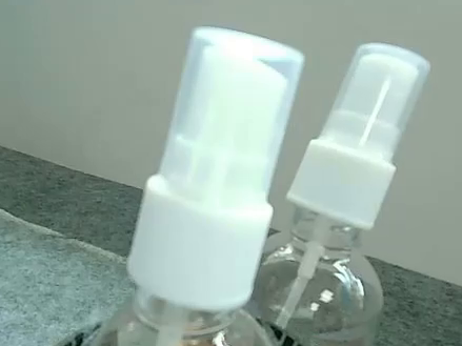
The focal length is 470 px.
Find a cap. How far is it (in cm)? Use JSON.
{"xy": [344, 175], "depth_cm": 10.6}
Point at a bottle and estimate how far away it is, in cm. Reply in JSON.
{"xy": [317, 290], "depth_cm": 12.1}
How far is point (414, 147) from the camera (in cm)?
28.7
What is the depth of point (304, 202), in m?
0.11
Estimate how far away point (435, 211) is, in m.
0.30
